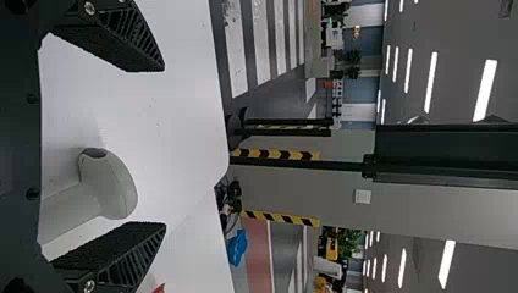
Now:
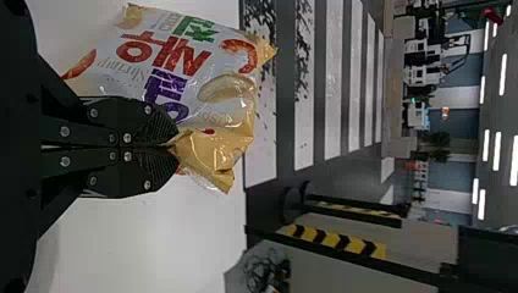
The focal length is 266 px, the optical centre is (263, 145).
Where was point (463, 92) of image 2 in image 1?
[371, 9]
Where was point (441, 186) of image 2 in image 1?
[353, 100]
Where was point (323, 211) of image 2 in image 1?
[263, 133]
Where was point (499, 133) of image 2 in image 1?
[397, 48]
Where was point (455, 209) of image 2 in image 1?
[363, 118]
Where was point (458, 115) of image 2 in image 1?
[367, 33]
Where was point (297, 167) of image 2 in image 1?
[234, 95]
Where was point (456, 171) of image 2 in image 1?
[364, 86]
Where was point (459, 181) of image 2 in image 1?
[367, 94]
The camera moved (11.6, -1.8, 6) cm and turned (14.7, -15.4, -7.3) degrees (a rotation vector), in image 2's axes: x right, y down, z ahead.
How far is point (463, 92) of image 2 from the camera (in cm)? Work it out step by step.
Match in image 1: (371, 9)
Lens distortion: small
Corrected for the turn = (371, 9) rotated by (-14.7, 15.4, 7.3) degrees = (466, 92)
Shift in x = 466 - 463 = 3 px, too small to triangulate
Depth ~ 1103.6 cm
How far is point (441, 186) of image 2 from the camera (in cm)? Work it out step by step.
Match in image 1: (353, 100)
Lens distortion: small
Corrected for the turn = (353, 100) rotated by (-14.7, 15.4, 7.3) degrees = (444, 186)
Shift in x = 444 - 441 = 3 px, too small to triangulate
Depth ~ 1163.9 cm
